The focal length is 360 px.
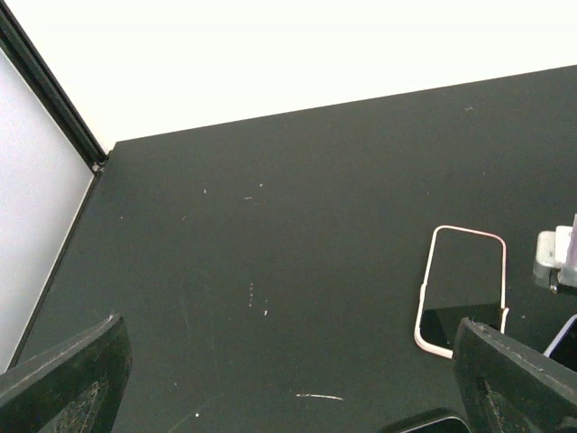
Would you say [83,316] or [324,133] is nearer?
[83,316]

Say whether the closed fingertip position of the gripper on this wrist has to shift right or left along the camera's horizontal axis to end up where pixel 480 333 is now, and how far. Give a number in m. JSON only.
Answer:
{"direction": "right", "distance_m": 0.044}

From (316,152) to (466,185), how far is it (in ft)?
0.712

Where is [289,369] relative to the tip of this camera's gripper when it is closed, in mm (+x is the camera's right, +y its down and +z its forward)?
(0, 111, 244)

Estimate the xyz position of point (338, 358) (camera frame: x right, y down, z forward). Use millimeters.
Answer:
(47, 134, 340)

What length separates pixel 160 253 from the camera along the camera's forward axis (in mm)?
461

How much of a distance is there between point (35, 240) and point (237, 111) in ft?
1.238

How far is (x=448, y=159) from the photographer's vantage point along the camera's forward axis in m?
0.498

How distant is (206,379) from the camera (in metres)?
0.345

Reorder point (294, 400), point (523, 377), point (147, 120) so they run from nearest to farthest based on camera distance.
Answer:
point (523, 377) → point (294, 400) → point (147, 120)

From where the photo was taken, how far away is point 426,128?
551 millimetres

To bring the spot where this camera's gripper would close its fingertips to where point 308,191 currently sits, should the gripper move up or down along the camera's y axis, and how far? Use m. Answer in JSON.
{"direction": "up", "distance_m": 0.071}

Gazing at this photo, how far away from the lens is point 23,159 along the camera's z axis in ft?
1.682

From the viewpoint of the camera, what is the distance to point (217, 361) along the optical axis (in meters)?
0.355

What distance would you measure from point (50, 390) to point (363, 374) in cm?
30.5

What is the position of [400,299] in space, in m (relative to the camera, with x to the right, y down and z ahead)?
(0.117, 0.084, 0.370)

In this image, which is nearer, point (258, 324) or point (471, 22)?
point (258, 324)

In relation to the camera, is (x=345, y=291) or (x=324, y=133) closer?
(x=345, y=291)

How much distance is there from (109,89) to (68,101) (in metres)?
0.073

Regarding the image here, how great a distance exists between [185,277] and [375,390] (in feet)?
0.812

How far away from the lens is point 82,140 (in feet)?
2.055

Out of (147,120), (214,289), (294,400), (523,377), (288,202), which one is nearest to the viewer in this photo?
(523,377)

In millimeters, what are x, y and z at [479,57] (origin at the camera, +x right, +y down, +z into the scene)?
(320, -273, 590)

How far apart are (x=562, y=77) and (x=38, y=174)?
863 millimetres

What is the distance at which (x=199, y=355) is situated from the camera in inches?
14.23

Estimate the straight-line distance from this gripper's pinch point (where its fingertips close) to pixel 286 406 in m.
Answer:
0.261

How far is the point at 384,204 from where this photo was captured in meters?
0.461
